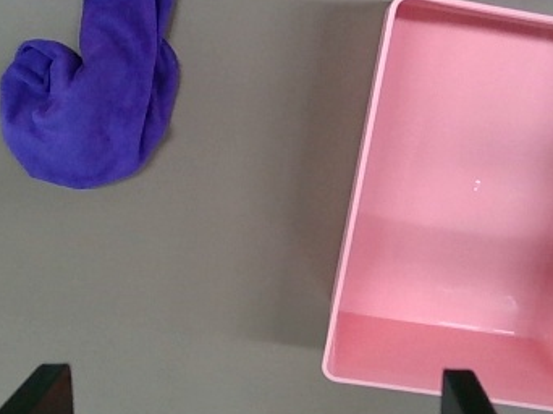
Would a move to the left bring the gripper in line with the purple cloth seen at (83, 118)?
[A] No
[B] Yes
[B] Yes
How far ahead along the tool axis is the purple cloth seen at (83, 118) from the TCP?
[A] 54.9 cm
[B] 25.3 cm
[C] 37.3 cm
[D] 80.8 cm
[C] 37.3 cm
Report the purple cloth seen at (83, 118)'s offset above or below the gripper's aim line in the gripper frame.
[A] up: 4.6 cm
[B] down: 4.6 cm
[A] up: 4.6 cm
